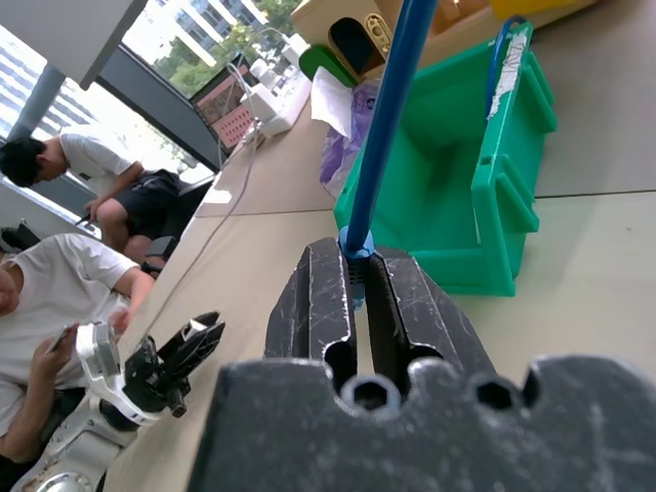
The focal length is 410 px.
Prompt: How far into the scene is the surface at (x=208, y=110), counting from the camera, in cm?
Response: ~101.9 centimetres

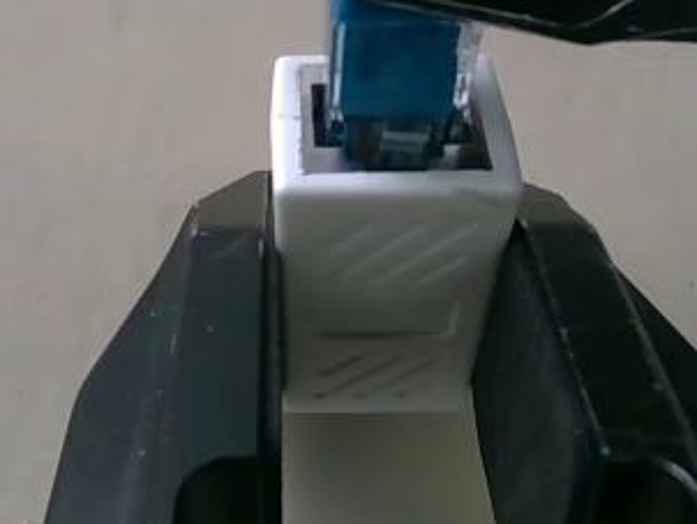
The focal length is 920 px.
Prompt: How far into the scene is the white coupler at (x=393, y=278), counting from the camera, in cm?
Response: ~8.3 centimetres

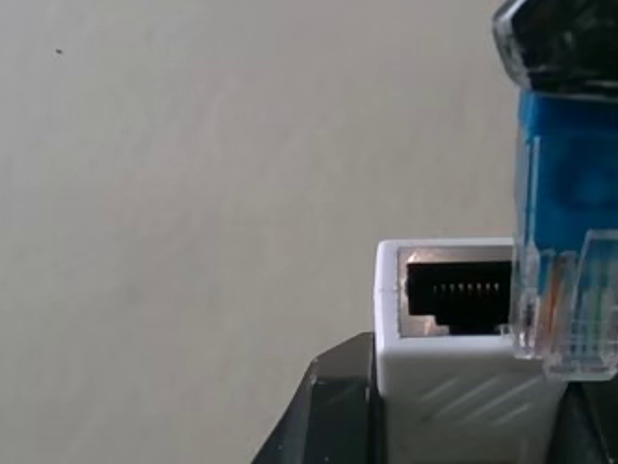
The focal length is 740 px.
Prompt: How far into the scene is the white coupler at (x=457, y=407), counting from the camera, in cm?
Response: ~7.8 centimetres

